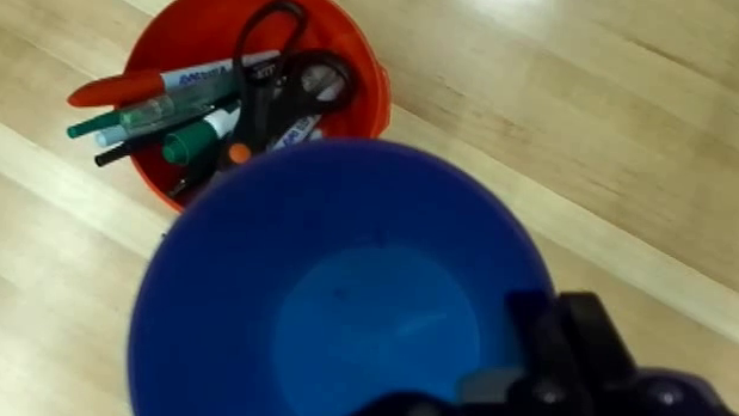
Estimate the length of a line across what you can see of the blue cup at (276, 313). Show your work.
True span ≈ 7.9 cm
Endpoints: (128, 377), (510, 215)
Apparent span = sqrt((510 - 128)^2 + (377 - 215)^2) = 415 px
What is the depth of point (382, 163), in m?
0.177
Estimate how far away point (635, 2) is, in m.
0.546
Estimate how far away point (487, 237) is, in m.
0.179
